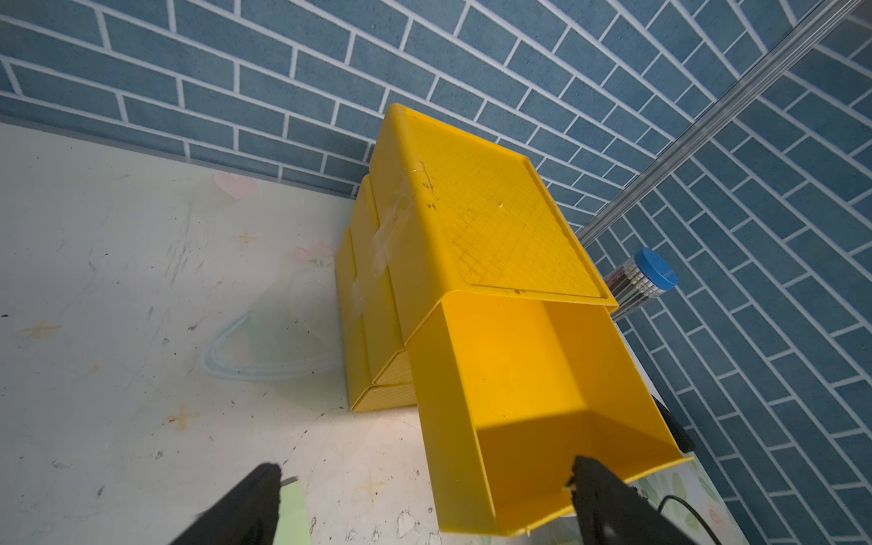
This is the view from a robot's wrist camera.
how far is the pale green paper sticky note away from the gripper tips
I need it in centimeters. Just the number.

25.2

